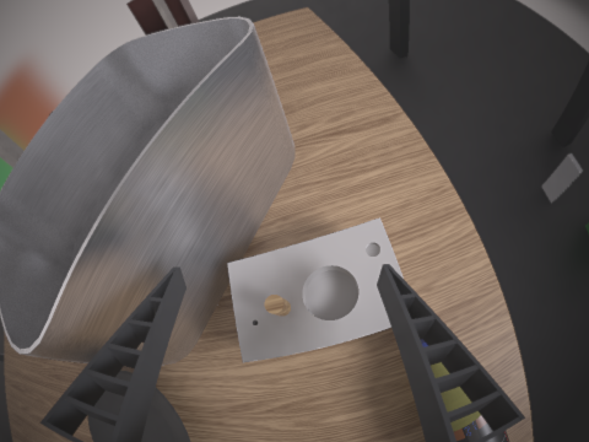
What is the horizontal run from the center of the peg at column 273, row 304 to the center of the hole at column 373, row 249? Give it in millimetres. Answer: ~73 millimeters.
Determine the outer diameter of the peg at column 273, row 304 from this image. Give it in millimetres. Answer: ~12 millimeters.
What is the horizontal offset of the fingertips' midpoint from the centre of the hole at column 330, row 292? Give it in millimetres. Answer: ~22 millimeters.
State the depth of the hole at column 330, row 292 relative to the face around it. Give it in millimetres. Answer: ~14 millimeters.
